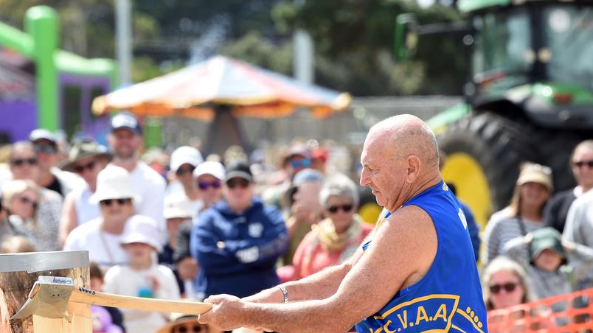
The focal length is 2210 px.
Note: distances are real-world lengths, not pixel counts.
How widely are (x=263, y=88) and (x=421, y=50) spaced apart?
80.1 feet

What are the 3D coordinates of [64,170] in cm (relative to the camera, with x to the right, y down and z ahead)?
(-179, 3, 1705)

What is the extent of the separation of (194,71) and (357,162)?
22.6ft

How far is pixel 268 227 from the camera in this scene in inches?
504

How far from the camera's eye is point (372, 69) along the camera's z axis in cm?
6608

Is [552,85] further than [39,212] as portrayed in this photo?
Yes

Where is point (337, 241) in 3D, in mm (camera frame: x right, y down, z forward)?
(237, 433, 12784)

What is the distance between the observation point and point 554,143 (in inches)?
776

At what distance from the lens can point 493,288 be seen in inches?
476

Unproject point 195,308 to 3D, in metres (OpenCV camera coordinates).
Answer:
(-0.29, 0.41, 6.44)

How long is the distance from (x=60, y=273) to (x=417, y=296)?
1.05 m

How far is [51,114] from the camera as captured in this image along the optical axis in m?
58.6

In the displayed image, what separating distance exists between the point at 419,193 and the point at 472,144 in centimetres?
1304

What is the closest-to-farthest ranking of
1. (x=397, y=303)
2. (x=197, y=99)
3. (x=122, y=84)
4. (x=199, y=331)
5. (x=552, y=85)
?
(x=397, y=303) < (x=199, y=331) < (x=552, y=85) < (x=197, y=99) < (x=122, y=84)

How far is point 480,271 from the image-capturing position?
16.1m

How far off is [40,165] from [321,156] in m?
6.41

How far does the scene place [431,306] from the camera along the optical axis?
6434 mm

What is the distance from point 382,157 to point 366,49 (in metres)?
57.8

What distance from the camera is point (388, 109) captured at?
57316mm

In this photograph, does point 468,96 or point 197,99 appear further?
point 197,99

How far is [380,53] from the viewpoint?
72.0m

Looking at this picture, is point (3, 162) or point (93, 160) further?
point (3, 162)

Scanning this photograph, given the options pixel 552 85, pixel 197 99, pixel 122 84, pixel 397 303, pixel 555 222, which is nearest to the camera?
pixel 397 303
